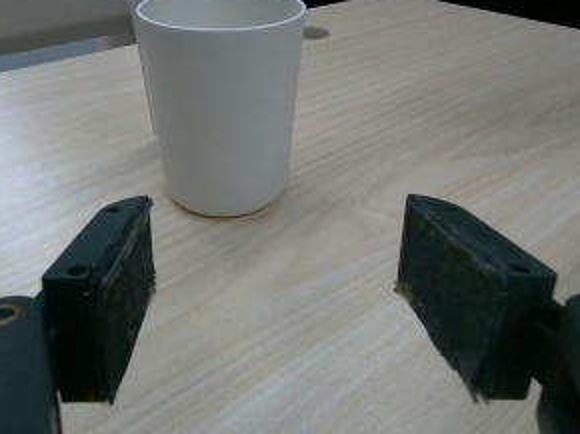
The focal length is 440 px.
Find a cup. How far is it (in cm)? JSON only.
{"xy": [223, 95], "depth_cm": 18.1}
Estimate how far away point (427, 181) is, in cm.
25.0
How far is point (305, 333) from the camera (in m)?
0.168
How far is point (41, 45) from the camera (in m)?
1.468
